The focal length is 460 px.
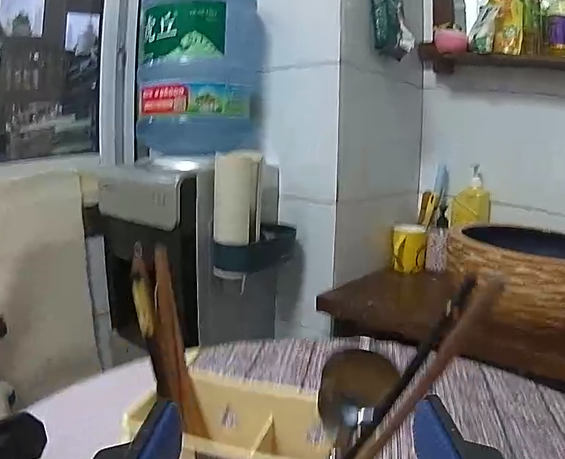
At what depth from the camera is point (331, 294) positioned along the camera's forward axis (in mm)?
943

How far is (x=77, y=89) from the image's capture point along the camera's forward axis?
1052 millimetres

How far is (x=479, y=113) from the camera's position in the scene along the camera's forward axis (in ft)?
3.59

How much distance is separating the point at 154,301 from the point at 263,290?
2.508 feet

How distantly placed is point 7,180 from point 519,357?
3.482 feet

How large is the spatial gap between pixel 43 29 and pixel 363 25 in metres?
0.76

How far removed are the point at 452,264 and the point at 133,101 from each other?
85.7cm

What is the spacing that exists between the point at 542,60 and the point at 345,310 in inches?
28.63

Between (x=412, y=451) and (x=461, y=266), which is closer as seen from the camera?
(x=412, y=451)

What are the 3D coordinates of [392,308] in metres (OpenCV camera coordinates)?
(0.210, 0.148, 0.848)

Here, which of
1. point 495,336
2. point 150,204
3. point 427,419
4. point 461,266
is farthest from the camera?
point 150,204

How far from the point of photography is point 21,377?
917 millimetres

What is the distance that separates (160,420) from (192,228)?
78.2cm

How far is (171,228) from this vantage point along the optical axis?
2.799 feet

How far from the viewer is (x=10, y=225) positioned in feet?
2.92

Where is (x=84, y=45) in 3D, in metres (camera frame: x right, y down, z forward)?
(-0.508, -0.489, 1.047)

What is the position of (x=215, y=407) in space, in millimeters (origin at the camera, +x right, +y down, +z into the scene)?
(-45, 117, 286)

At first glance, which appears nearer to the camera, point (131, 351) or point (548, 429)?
point (548, 429)

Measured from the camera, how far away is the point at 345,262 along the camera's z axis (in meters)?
1.01

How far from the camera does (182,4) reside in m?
0.84

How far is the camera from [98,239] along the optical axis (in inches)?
41.82

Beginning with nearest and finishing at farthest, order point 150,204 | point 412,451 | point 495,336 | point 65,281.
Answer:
1. point 412,451
2. point 495,336
3. point 150,204
4. point 65,281

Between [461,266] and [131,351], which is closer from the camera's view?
[461,266]
